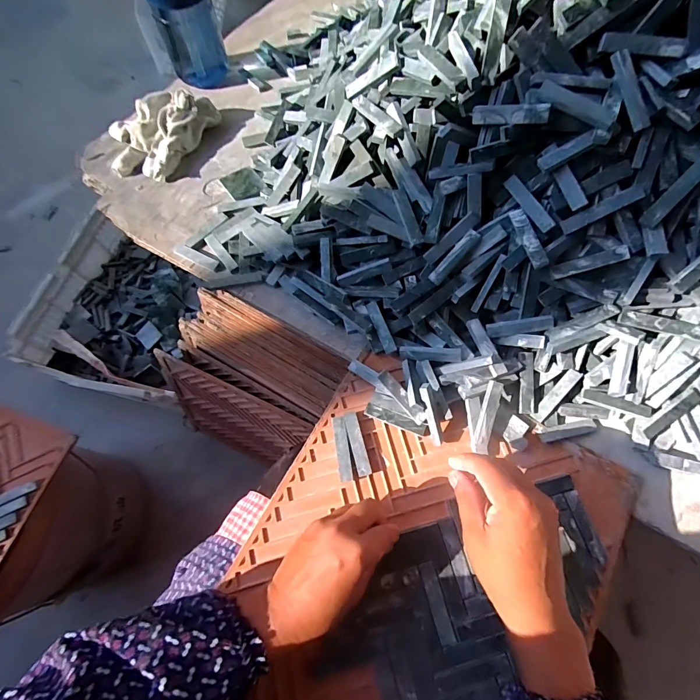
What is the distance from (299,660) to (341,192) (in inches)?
17.42

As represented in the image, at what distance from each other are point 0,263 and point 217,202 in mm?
665

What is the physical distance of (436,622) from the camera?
0.320 meters

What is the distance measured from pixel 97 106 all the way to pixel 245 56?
1.214 meters

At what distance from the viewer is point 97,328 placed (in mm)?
758

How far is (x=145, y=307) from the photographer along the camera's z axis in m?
0.811

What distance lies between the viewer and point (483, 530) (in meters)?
0.273

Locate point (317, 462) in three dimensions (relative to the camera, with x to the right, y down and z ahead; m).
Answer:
(-0.033, 0.113, 0.379)

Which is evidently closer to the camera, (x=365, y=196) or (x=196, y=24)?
(x=365, y=196)

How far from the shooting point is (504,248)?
36.7 centimetres

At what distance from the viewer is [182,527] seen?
0.792 metres

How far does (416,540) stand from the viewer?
1.135 ft

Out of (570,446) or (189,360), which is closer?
(570,446)

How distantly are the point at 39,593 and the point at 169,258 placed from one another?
488 millimetres

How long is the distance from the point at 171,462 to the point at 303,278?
1.980 ft

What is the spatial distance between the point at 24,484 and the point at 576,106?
0.687m

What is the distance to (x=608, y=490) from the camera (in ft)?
1.168

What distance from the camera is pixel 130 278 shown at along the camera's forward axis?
32.48 inches

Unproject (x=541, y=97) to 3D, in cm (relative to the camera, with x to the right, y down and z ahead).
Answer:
(15.3, -20.2, 30.3)

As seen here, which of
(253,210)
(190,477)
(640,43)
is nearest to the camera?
(640,43)

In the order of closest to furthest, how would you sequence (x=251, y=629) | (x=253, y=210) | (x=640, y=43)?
(x=251, y=629) → (x=640, y=43) → (x=253, y=210)

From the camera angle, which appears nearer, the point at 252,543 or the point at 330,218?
the point at 252,543

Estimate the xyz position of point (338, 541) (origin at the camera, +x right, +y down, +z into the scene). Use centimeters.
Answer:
(-0.9, 14.5, 28.7)
